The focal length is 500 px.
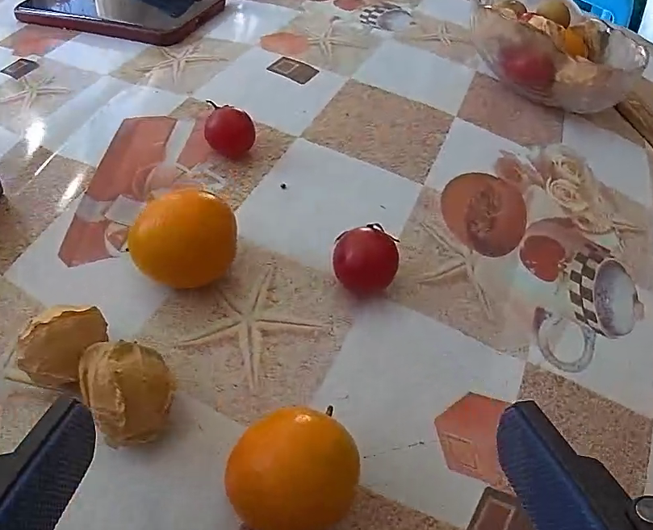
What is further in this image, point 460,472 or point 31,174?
point 31,174

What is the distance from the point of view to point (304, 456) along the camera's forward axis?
112 mm

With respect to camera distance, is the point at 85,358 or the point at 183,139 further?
the point at 183,139

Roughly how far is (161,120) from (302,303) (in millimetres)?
122

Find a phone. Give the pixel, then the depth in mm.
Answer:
(120, 10), 287 mm

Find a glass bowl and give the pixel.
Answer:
[604,89]

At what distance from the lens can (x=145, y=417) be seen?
0.125 m

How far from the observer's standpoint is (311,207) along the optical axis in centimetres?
20.2

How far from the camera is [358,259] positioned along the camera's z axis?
0.167 m

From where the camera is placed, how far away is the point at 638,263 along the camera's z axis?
0.206m

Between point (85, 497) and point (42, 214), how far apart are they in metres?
0.119

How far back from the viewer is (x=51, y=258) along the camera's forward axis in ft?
0.560

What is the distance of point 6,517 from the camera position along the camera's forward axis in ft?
0.209

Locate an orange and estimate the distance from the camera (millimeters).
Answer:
(294, 473), 110 millimeters

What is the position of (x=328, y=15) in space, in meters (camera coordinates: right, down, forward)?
(0.004, -0.172, 0.315)

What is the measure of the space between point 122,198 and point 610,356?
209 mm

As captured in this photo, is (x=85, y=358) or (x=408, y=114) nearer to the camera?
(x=85, y=358)

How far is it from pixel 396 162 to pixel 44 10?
0.281 metres

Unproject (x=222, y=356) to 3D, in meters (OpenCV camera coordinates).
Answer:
(-0.034, 0.030, 0.157)

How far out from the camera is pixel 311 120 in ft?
0.779
